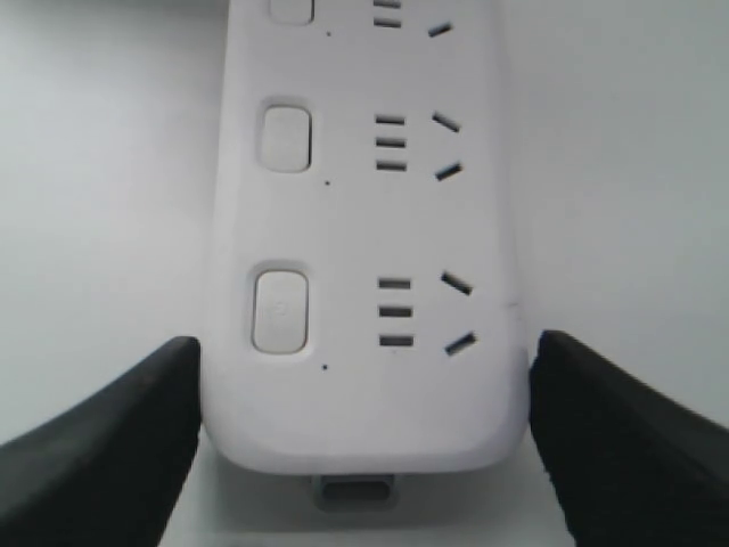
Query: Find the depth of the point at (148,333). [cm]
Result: 14.1 cm
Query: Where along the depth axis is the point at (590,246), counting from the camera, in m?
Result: 0.168 m
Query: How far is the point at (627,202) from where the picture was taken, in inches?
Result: 6.9 in
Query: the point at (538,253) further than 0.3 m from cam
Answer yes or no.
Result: no
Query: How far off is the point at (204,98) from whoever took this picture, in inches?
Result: 6.5 in
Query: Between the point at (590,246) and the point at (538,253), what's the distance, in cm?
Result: 1.7 cm
